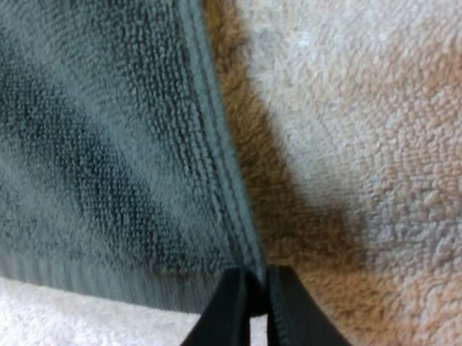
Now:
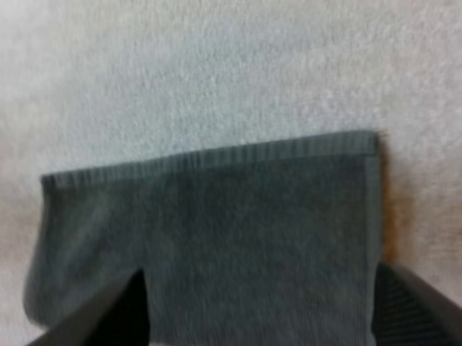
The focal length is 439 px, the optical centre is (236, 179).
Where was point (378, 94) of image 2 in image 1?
out of view
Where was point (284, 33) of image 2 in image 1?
out of view
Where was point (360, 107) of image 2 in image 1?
out of view
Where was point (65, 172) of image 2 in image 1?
out of view
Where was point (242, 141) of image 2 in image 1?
out of view
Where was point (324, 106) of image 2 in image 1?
out of view
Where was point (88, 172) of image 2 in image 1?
out of view
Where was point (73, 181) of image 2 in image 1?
out of view
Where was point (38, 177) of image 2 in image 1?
out of view
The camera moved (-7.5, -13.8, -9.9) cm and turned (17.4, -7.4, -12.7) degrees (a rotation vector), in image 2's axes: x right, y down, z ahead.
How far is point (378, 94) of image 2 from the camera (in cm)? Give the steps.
Same point in image 1: out of view, so can't triangulate
Depth by eye ≈ 27.4 cm
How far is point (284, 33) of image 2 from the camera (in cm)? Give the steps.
Same point in image 1: out of view, so can't triangulate
Depth by eye ≈ 31.5 cm
